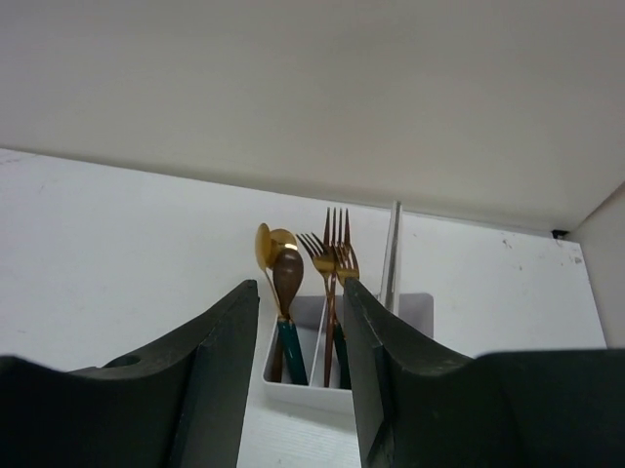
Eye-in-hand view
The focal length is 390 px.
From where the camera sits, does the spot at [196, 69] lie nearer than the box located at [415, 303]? No
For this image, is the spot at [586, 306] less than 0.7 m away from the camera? Yes
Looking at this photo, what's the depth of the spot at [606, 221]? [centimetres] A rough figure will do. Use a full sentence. In this image, the depth of the spot at [606, 221] is roughly 51 cm.
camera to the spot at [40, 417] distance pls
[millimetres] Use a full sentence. The camera sees the spot at [40, 417] at a depth of 36 mm.
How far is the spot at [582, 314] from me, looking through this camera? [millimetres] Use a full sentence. The range from the camera to the spot at [582, 314] is 492 mm.
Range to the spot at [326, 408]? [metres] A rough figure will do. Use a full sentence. Relative to the camera, the spot at [326, 408] sits at a depth of 0.40 m.
